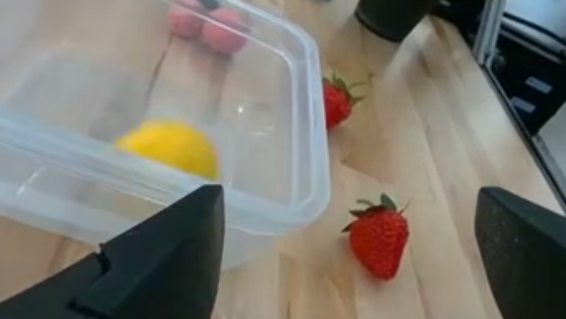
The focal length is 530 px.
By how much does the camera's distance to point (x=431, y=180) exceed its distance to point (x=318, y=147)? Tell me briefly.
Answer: 16.5 centimetres more distance.
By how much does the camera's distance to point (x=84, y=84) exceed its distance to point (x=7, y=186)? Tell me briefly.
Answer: 8.5 centimetres more distance.
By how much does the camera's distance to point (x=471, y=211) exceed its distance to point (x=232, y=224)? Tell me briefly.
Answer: 18.7 centimetres more distance.
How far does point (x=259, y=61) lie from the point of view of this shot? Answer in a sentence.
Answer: I'd estimate 33.3 centimetres.
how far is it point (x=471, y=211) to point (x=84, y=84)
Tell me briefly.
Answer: About 28.5 centimetres, straight-line.
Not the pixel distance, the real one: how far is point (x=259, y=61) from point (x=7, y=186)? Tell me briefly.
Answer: Somewhere around 16.3 centimetres.
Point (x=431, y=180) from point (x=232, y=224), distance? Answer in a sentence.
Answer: They're about 23.8 centimetres apart.
